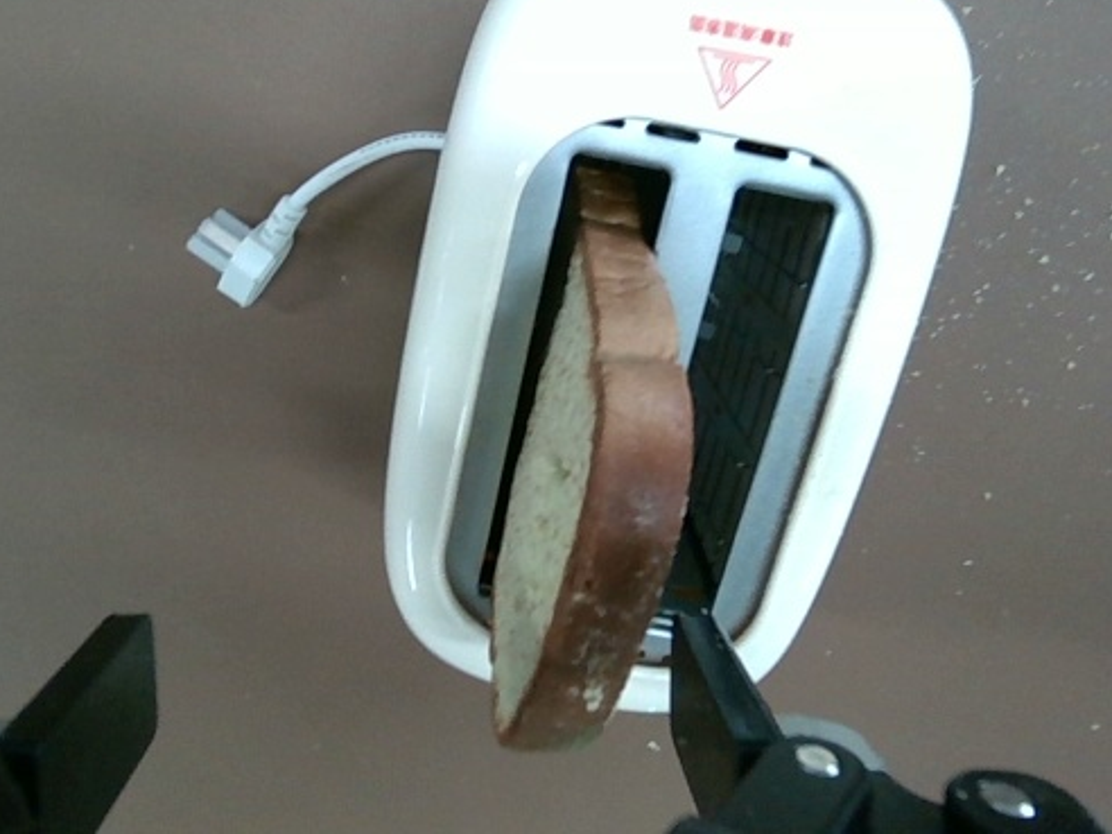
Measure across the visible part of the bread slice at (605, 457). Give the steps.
Real span ≈ 11.2 cm
Edges: (548, 746), (648, 248)
Span in the image = sqrt((648 - 548)^2 + (746 - 248)^2) = 508 px
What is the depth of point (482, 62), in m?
0.210
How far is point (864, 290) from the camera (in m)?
0.217
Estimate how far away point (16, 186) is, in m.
0.389
